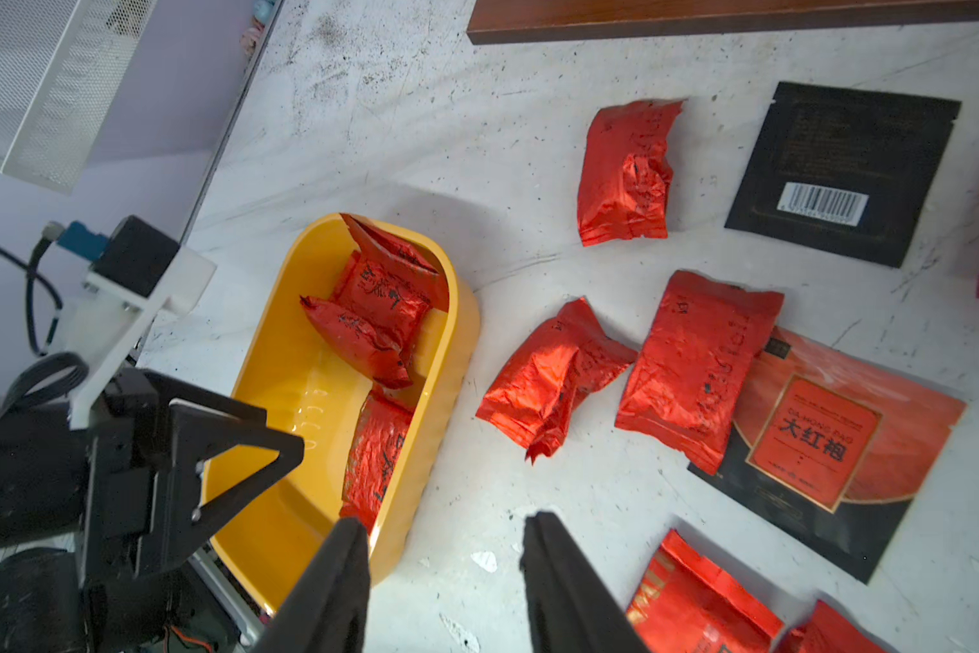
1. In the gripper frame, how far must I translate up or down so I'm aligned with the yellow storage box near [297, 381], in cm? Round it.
It's 14 cm down in the gripper's frame.
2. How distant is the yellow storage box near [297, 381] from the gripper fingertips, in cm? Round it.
Something like 31 cm.
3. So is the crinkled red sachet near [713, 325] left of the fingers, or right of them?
Right.
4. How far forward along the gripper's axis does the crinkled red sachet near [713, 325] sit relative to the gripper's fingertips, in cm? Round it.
Estimated 14 cm.
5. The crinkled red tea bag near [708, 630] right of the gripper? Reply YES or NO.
YES.
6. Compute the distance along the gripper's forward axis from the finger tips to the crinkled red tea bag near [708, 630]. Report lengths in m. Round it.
Something like 0.06 m.
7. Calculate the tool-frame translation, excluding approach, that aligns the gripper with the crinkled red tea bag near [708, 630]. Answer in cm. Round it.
You'd move 13 cm right and 14 cm down.
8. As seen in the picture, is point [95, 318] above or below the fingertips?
Point [95, 318] appears above the fingertips in the picture.
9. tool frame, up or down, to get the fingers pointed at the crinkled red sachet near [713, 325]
Go down.
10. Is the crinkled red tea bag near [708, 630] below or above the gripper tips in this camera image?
In the camera image, the crinkled red tea bag near [708, 630] is below the gripper tips.
